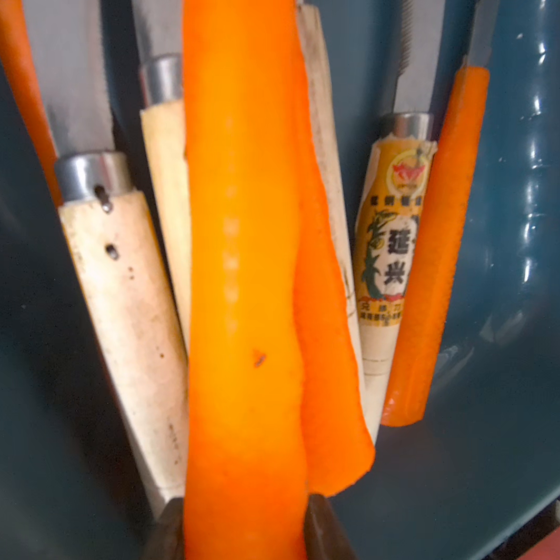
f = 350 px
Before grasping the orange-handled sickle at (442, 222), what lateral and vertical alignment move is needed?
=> 0.079m right, then 0.055m up.
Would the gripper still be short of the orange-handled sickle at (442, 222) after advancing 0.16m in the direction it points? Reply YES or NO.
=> NO.
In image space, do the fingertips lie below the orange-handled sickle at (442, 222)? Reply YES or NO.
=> YES.
